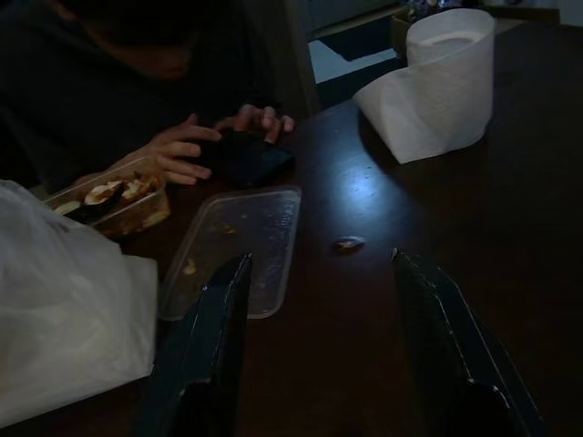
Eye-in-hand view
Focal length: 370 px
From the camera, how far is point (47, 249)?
Estimated at 26.9 centimeters.
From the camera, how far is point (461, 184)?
Estimated at 34.7 centimeters.
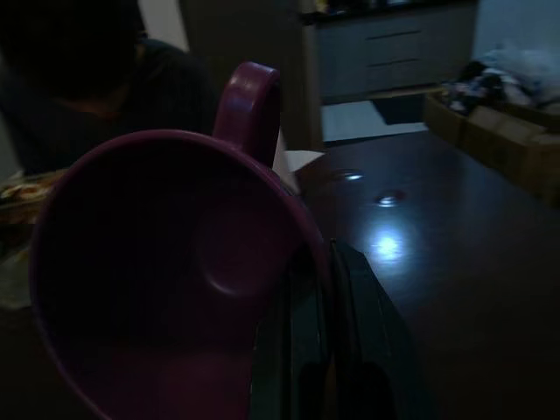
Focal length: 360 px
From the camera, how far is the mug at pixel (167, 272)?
Estimated at 14.2 centimeters.
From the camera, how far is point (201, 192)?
Estimated at 13.2 centimeters.
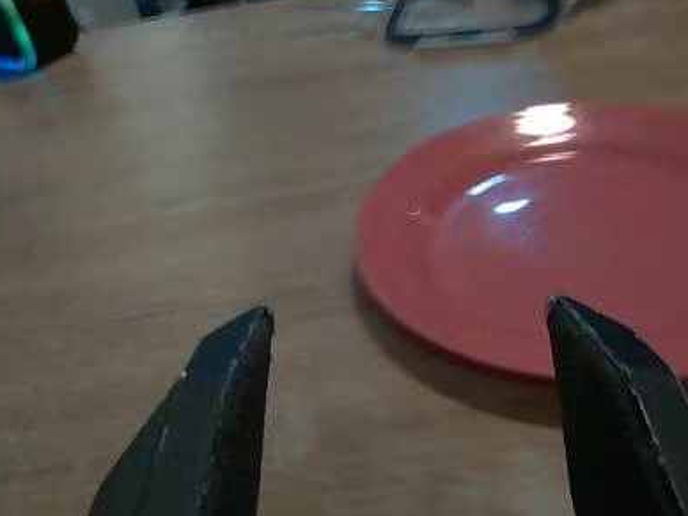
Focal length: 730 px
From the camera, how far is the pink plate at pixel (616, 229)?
Estimated at 31.5 centimeters.
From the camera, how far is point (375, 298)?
Estimated at 29.7 centimeters.
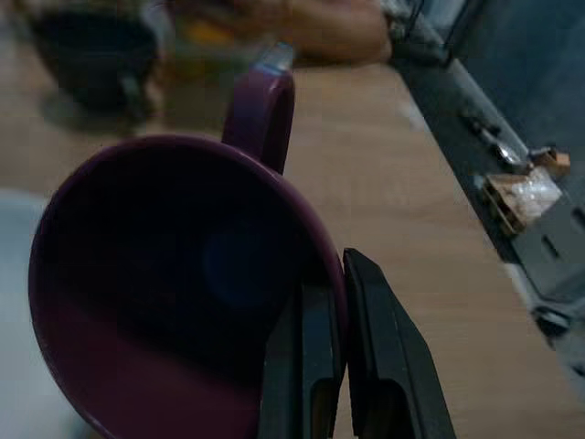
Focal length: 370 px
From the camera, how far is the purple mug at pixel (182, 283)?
Estimated at 13.7 centimeters.
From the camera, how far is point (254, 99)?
Estimated at 9.7 centimeters.
